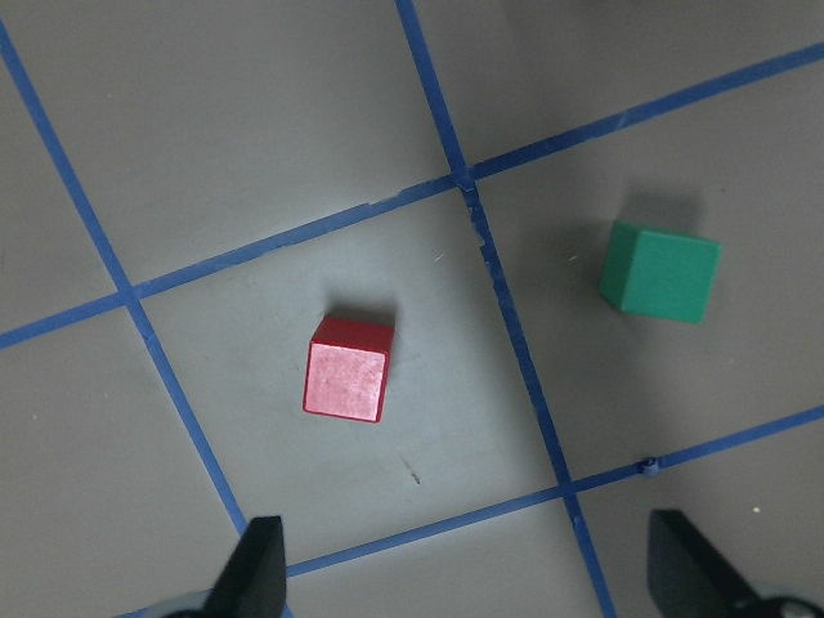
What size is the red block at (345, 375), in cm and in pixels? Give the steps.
Real size ≈ 6.3 cm
Opposite edges: (340, 416), (354, 321)
Apparent size = sqrt((354 - 340)^2 + (416 - 321)^2) = 96 px
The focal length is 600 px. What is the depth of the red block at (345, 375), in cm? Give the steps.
Depth = focal length * real size / apparent size = 600 * 6.3 / 96 = 39.4 cm
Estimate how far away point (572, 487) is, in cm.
43.7
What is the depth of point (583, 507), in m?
0.441
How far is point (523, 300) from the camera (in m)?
0.400
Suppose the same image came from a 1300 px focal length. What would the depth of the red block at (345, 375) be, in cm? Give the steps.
Depth = focal length * real size / apparent size = 1300 * 6.3 / 96 = 85.3 cm
